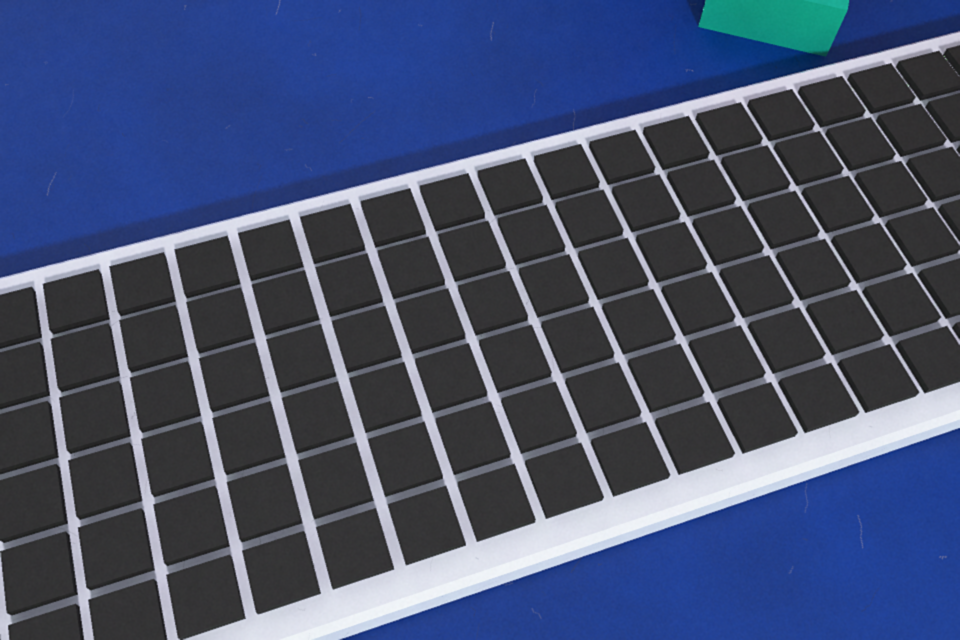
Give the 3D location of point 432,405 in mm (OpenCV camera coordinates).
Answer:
(-13, 23, 262)

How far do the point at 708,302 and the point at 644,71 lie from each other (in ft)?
0.353

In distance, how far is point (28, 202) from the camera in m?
0.312

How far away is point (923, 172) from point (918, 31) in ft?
0.278

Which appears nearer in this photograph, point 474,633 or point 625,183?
point 474,633

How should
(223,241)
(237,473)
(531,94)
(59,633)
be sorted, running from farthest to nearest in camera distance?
(531,94), (223,241), (237,473), (59,633)

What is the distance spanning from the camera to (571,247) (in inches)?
11.46

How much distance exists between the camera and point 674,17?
1.178ft

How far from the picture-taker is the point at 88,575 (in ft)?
0.778

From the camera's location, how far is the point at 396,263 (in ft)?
0.930

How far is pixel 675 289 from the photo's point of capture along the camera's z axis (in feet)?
0.923

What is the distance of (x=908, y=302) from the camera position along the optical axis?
28.1 centimetres

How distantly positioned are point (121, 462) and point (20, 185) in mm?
118

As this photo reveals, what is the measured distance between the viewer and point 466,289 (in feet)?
0.918

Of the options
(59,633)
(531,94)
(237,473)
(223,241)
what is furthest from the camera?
(531,94)

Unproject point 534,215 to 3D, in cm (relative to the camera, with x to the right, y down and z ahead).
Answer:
(1.7, -3.2, 29.3)

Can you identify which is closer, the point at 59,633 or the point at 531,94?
the point at 59,633

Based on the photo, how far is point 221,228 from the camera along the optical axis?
29.2 centimetres

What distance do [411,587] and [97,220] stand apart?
6.32 inches

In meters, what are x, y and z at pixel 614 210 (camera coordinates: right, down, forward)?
(0.042, -0.034, 0.298)

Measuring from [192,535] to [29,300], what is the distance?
0.290 ft

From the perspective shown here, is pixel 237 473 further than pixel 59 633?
Yes

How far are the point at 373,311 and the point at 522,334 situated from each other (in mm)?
43
